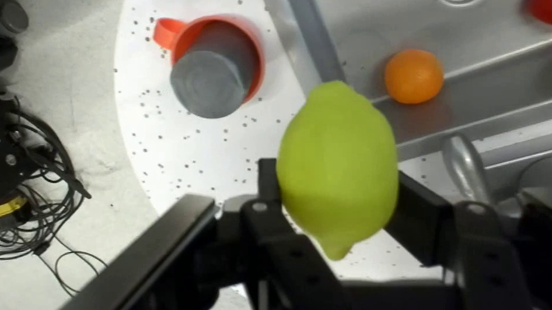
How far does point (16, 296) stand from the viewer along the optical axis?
138.2 cm

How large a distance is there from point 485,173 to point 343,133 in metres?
0.169

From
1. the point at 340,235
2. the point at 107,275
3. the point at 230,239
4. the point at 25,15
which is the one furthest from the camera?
the point at 25,15

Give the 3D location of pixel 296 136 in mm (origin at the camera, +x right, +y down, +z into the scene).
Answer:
(7, -6, 145)

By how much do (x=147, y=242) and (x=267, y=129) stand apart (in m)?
0.219

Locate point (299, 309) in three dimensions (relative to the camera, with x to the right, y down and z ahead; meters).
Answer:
(0.004, 0.028, 0.080)

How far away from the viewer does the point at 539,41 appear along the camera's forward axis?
31.6cm

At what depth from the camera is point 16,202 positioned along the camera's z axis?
3.500 ft

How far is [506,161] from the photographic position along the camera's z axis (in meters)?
0.285

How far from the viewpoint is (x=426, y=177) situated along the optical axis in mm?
317

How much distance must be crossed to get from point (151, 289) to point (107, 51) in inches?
34.58

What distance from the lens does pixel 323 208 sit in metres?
0.136

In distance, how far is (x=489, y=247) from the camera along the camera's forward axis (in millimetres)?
104

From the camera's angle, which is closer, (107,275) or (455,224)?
(107,275)

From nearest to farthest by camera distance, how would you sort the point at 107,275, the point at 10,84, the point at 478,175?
the point at 107,275, the point at 478,175, the point at 10,84

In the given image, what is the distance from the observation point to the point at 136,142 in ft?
1.107

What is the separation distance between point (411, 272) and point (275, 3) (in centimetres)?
24.8

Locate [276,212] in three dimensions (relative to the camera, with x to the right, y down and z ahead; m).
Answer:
(0.000, 0.016, 0.123)

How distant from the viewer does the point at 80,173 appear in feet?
3.405

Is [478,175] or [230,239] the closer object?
[230,239]

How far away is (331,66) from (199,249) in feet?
0.784

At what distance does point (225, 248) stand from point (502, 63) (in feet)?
0.958

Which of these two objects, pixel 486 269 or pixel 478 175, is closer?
pixel 486 269
